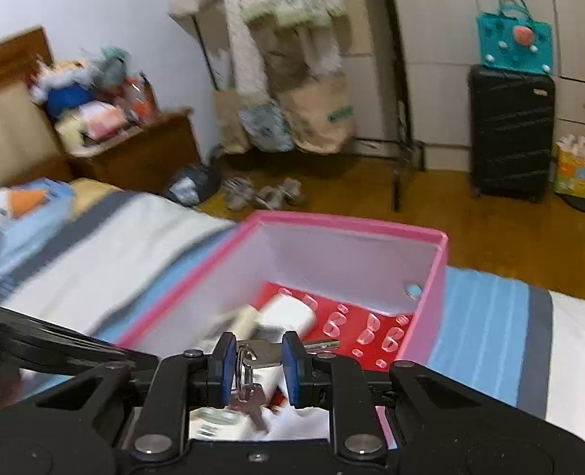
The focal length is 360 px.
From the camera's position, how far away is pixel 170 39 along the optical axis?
1448mm

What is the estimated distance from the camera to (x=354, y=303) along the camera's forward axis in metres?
0.36

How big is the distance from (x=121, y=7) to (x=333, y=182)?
1272 millimetres

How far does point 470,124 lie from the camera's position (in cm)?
136.2

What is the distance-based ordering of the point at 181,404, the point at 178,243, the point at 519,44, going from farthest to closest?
the point at 519,44 > the point at 178,243 > the point at 181,404

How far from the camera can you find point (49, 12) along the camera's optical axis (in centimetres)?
93.4

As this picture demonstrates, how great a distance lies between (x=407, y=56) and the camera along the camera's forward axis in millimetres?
1313

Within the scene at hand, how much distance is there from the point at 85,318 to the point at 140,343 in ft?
0.78

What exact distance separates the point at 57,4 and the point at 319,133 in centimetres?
124.1

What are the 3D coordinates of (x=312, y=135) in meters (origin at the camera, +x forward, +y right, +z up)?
(1.465, 0.087, 0.430)

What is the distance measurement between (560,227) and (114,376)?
4.822ft

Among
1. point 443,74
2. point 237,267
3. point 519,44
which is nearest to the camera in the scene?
point 237,267

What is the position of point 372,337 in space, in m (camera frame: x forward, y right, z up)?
(0.316, 0.075, -0.092)

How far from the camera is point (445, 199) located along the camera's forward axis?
1.35 metres

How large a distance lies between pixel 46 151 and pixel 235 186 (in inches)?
33.03

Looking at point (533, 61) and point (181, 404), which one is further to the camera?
point (533, 61)

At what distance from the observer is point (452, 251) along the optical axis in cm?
109.3

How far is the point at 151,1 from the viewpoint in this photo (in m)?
1.30

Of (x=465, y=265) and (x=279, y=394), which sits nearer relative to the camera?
(x=279, y=394)

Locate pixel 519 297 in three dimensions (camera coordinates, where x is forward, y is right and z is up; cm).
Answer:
(34.2, 26.1, -6.3)

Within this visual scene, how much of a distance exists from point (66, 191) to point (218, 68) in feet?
3.68

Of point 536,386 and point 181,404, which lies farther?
point 536,386

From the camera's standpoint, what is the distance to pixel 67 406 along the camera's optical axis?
6.4 cm
